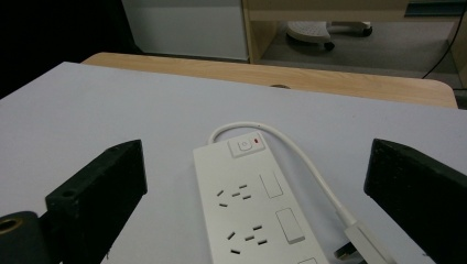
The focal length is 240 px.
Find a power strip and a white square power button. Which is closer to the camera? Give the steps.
Power strip: pixel (260, 233), depth ≈ 20.0 cm
White square power button: pixel (247, 144), depth ≈ 27.1 cm
Comparison: 20.0 < 27.1
Closer: power strip
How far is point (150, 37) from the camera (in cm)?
158.5
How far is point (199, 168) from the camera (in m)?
0.26
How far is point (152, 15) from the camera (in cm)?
147.0
